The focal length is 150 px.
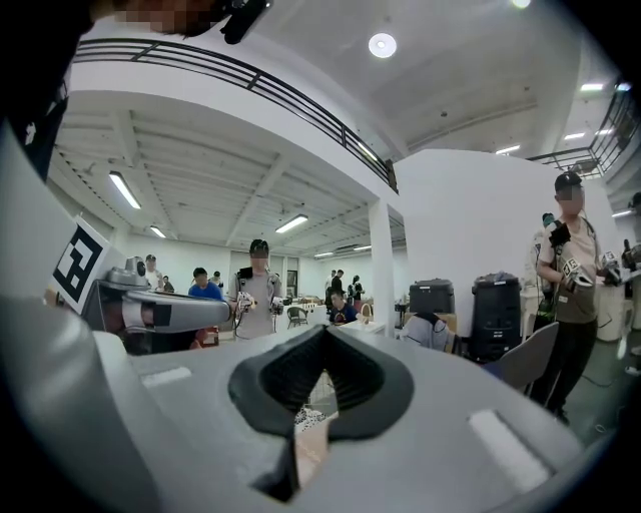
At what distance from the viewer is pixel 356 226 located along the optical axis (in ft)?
13.141

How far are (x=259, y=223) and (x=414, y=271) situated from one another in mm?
3561

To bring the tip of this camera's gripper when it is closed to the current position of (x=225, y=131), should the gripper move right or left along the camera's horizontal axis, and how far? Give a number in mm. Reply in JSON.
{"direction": "left", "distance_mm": 860}

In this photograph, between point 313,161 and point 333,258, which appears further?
point 333,258

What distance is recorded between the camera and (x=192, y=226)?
3321mm

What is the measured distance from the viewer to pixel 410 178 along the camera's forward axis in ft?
8.587

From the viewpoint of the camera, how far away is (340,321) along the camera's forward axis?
2228 millimetres

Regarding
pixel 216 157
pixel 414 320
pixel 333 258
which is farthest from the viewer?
pixel 333 258

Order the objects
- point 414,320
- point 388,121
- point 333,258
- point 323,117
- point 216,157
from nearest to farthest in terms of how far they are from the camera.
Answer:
point 414,320 < point 216,157 < point 323,117 < point 388,121 < point 333,258

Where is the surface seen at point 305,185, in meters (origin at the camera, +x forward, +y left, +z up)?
(2.207, 0.284, 1.013)

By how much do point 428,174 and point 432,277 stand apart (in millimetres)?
1890

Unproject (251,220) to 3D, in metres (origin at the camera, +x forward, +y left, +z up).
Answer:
(3.386, 1.749, 0.733)

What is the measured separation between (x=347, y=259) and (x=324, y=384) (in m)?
4.755

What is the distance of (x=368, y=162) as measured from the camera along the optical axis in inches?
101.07

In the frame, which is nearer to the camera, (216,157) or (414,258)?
(216,157)

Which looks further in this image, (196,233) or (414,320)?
(196,233)

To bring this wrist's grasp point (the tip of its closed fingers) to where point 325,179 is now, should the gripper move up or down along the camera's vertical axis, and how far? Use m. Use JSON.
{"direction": "up", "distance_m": 1.099}

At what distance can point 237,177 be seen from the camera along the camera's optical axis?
184.5cm

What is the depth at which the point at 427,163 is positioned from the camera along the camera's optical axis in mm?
2344

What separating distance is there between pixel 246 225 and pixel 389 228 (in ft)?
11.136

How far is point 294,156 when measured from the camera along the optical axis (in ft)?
4.448

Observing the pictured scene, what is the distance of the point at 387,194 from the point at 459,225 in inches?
51.05

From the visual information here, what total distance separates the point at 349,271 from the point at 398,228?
102.67 inches

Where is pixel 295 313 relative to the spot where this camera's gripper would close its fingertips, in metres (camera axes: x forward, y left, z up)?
(3.536, 0.718, -1.529)

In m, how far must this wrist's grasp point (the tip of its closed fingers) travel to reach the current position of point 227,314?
0.093

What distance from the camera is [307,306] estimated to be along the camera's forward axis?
4378 millimetres

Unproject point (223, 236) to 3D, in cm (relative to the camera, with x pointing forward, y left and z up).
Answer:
(433.7, 325.8, 46.4)
